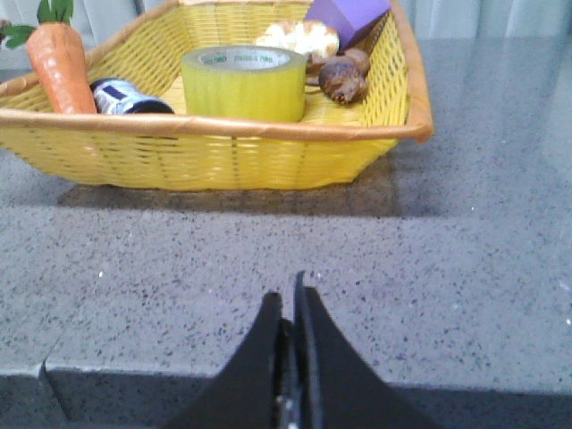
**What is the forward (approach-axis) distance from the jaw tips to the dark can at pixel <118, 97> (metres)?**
0.225 m

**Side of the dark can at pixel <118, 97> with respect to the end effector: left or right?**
Left

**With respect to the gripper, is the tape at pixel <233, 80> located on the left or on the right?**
Left

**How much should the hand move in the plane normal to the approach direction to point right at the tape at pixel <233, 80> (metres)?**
0.044 m left; 0.040 m up

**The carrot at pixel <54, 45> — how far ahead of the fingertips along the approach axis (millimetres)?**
245 mm

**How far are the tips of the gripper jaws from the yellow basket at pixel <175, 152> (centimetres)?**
17.1 cm

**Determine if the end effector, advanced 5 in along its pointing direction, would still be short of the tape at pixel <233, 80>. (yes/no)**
Yes

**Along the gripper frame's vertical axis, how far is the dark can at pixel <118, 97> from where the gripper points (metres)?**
0.031 m up

